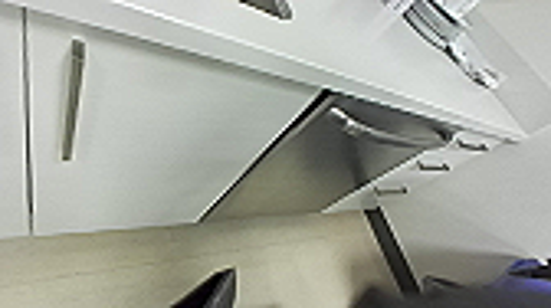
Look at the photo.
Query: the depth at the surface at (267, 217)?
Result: Approximately 1387 mm.
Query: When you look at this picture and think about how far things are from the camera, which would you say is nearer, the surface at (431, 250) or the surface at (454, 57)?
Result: The surface at (454, 57).
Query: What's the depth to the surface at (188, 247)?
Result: Approximately 1116 mm.
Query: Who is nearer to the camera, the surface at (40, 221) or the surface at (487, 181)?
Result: The surface at (40, 221).
